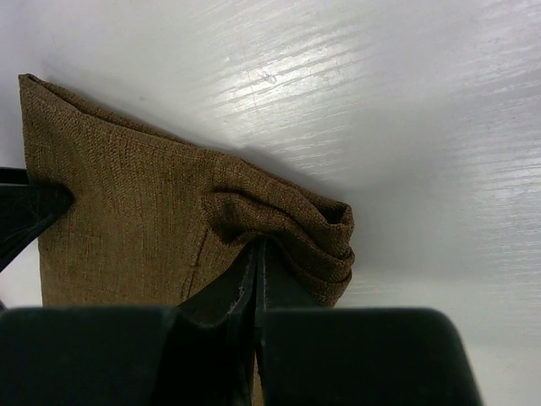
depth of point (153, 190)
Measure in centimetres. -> 16 cm
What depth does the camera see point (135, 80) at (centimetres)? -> 14 cm
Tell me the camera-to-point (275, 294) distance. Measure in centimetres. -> 9 cm
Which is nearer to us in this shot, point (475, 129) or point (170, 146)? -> Point (475, 129)
